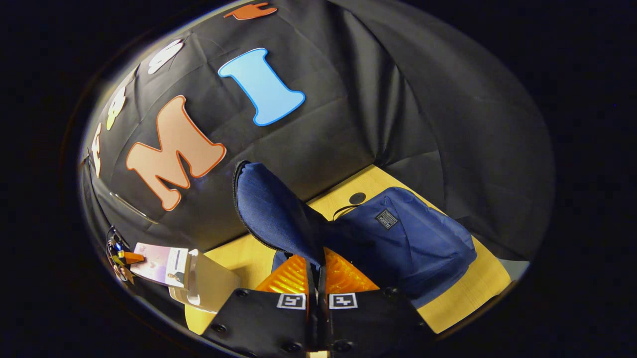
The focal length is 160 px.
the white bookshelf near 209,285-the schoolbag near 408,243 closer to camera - The schoolbag
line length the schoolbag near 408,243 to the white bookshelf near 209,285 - 496 millimetres
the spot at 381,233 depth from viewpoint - 274 millimetres
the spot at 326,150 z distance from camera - 493 millimetres
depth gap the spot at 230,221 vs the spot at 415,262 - 338 millimetres
